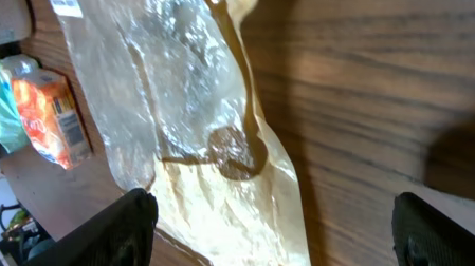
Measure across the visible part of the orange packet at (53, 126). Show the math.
True size ≈ 8.5 cm
Opposite edges: (33, 70), (68, 169)
Size in the image = √((68 - 33)² + (169 - 70)²) = 105 px
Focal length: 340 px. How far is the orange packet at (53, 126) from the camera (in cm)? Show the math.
Depth = focal length · true size / size in the image = 340 · 8.5 / 105 = 27.5 cm
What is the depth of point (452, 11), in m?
0.080
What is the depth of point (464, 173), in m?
0.092
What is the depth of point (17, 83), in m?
0.268
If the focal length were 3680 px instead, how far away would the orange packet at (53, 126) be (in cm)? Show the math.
Depth = focal length · true size / size in the image = 3680 · 8.5 / 105 = 297.9 cm
